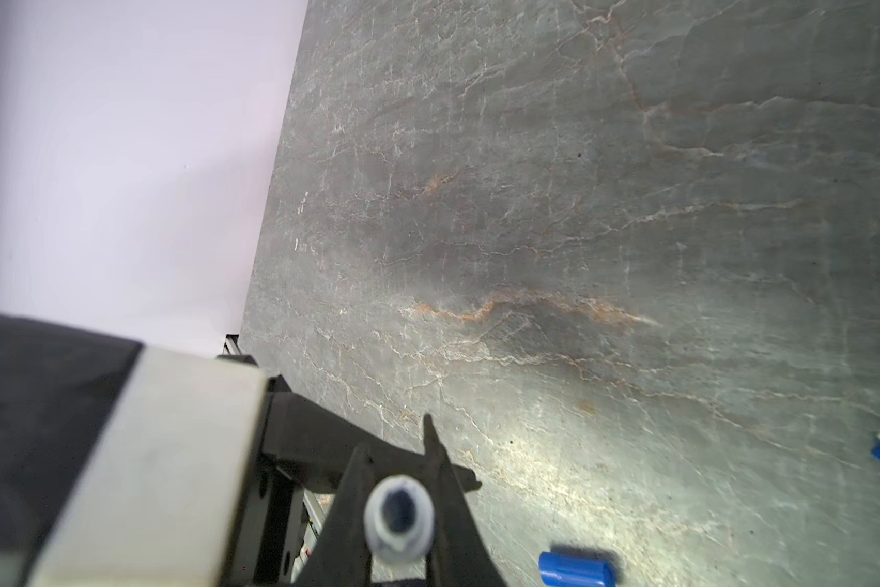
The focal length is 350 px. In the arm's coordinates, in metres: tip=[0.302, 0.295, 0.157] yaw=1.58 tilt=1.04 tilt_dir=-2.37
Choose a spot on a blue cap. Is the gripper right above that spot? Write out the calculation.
Blue cap: pixel (557, 564)
Spot straight below the gripper: (599, 403)
Offset right in the picture: about -0.026 m
Offset up in the picture: about -0.077 m
Picture right, in the arm's axes = (cos(yaw), sin(yaw)) = (cos(1.58), sin(1.58)) = (-0.009, 1.000)
Picture up, in the arm's axes = (-sin(yaw), cos(yaw)) = (-1.000, -0.009)
Move = offset right * picture right + offset up * picture up = -0.026 * (-0.009, 1.000) + (-0.077) * (-1.000, -0.009) = (0.077, -0.025) m
New position = tip + move = (0.302, 0.295) + (0.077, -0.025) = (0.379, 0.270) m
Length of the move = sqrt(0.077^2 + (-0.025)^2) = 0.081 m
Lined up (within 0.02 m)? 0.081 >= 0.02, so no
